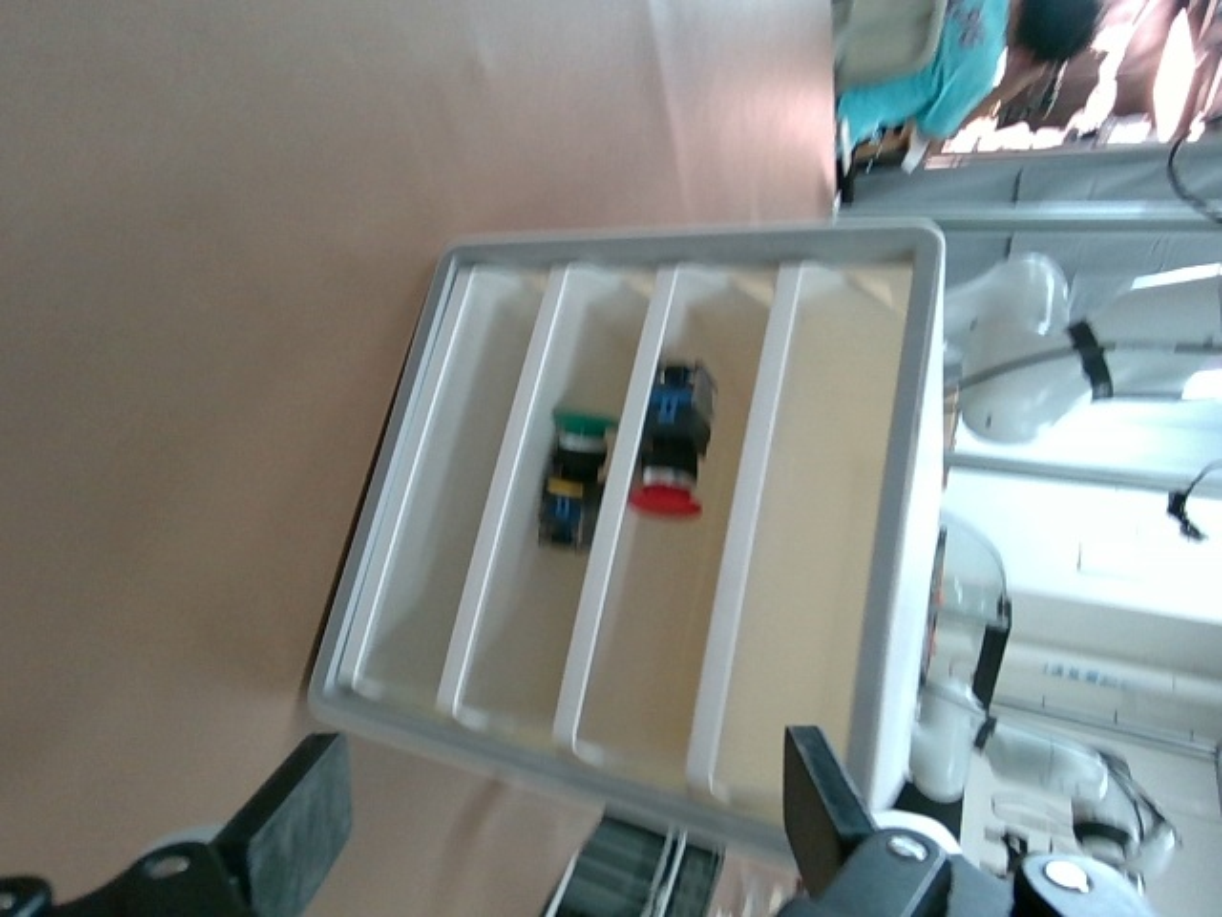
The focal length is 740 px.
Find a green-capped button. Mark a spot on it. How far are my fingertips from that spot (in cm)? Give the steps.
Where the fingertips would meet: at (570, 746), depth ~ 16.4 cm
Green-capped button: at (569, 476), depth ~ 42.3 cm
Forward = object depth - fingertip depth = 42.3 - 16.4 = 25.9 cm
Right of the fingertips ~ -1.6 cm
Down from the fingertips ~ -5.7 cm
Distance = sqrt(forward**2 + right**2 + down**2) = sqrt(25.9**2 + (-1.6)**2 + (-5.7)**2) = 26.6 cm
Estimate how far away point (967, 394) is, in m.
0.827
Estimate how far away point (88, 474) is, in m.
0.288
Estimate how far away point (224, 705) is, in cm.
35.6
